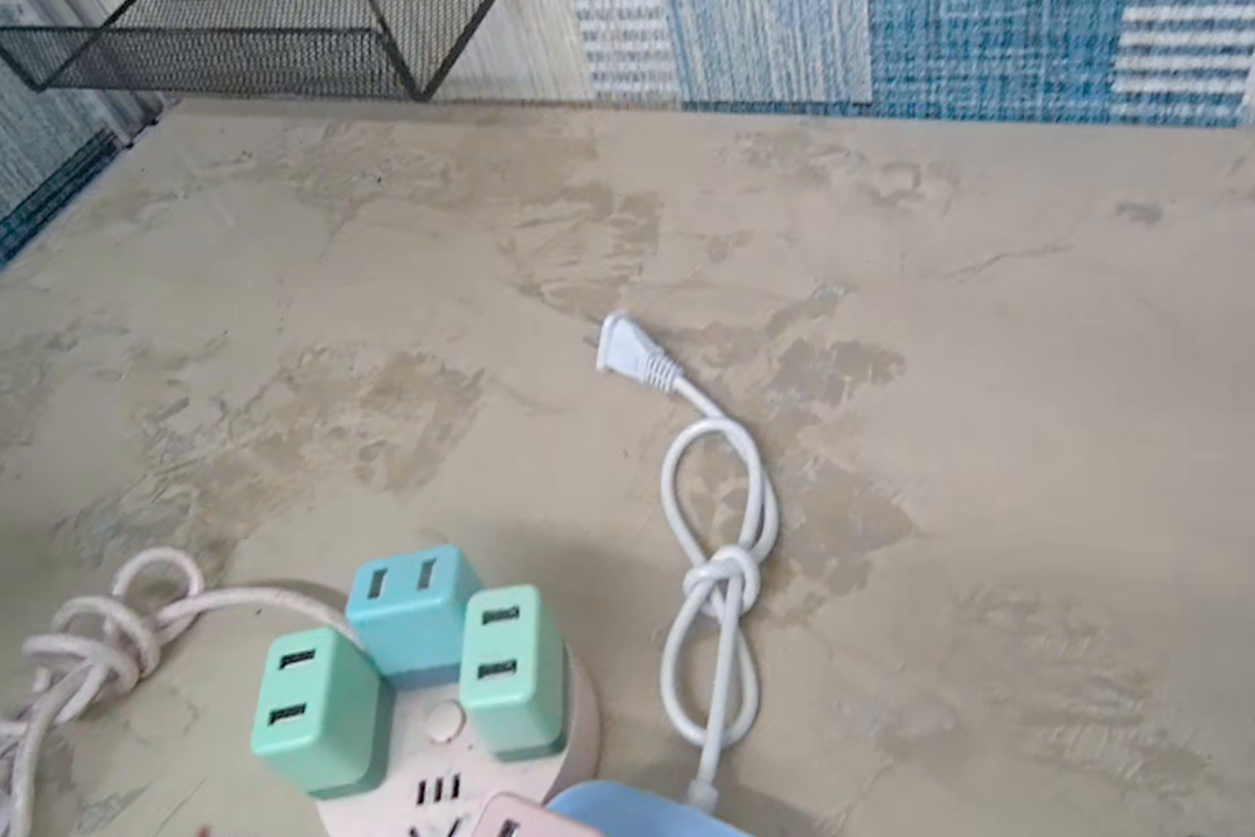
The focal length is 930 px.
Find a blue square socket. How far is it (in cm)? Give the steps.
Pixel: (409, 592)
Edges: (405, 556), (432, 685)
Apparent span = √((432 - 405)² + (685 - 556)²) = 132 px
Actual span ≈ 4.5 cm
Depth = focal length · actual span / apparent span = 930 · 4.5 / 132 = 31.7 cm
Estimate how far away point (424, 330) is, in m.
0.521
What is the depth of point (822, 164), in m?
0.544
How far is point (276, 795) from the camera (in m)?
0.364
